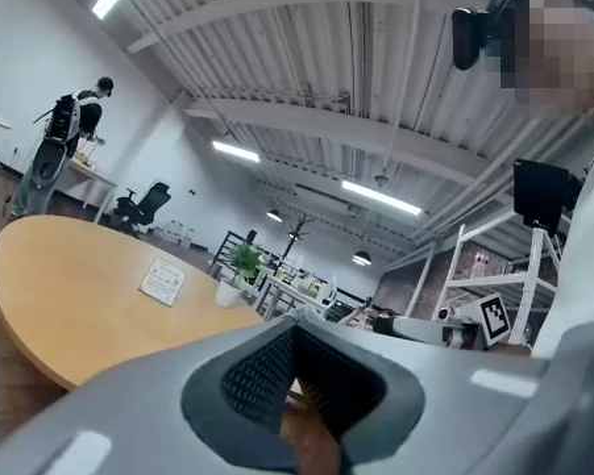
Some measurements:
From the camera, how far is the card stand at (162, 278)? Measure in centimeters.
56 centimeters.
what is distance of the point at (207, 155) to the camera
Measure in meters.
4.76 meters.
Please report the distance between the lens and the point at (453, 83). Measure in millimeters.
1262 millimeters.
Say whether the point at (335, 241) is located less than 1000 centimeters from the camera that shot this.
Yes.
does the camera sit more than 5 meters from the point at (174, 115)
No.
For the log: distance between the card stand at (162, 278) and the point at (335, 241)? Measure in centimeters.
505 centimeters.
